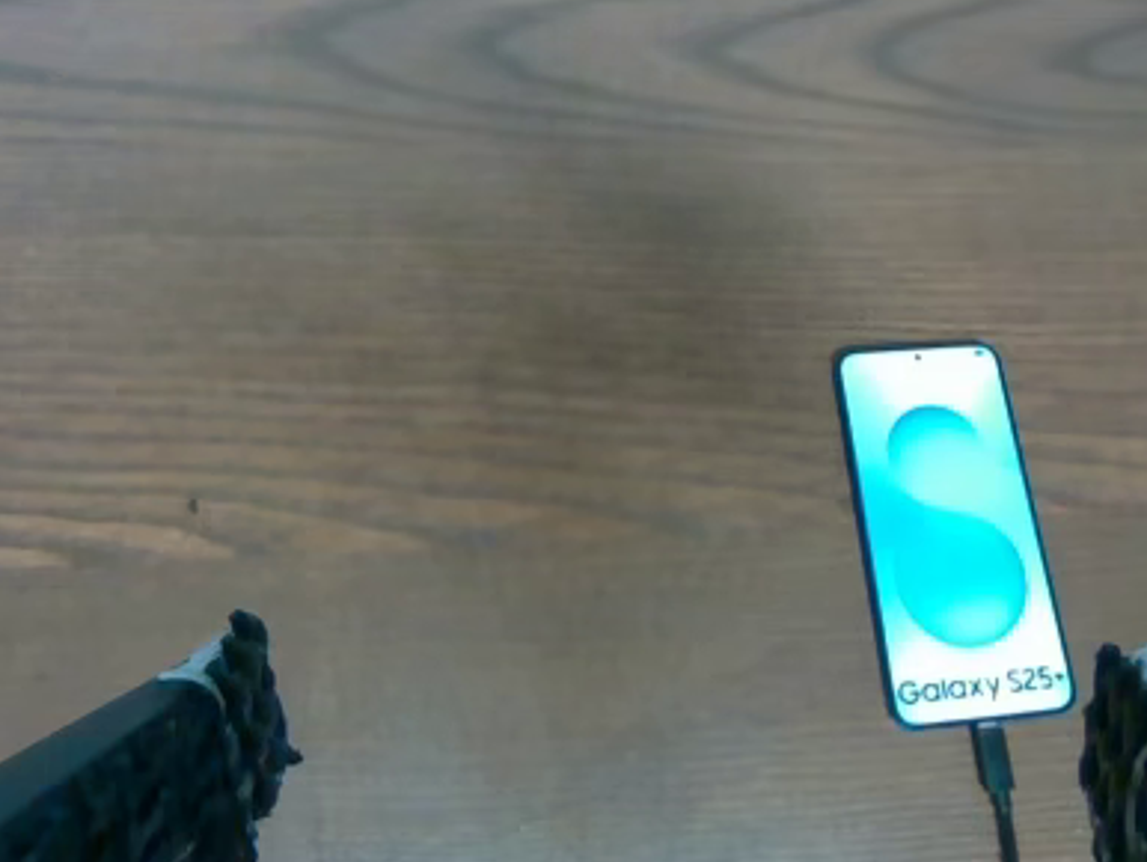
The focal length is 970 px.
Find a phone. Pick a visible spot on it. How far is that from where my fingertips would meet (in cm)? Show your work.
Where the fingertips would meet: pixel (683, 711), depth ≈ 9.5 cm
Phone: pixel (973, 655), depth ≈ 37.8 cm
Ahead = object depth - fingertip depth = 37.8 - 9.5 = 28.3 cm
Right of the fingertips ≈ 11.1 cm
Down from the fingertips ≈ 7.8 cm
Distance = sqrt(ahead^2 + right^2 + down^2) = sqrt(28.3^2 + 11.1^2 + 7.8^2) = 31.4 cm
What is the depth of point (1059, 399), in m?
0.437
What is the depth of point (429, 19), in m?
0.478
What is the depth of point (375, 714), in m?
0.353
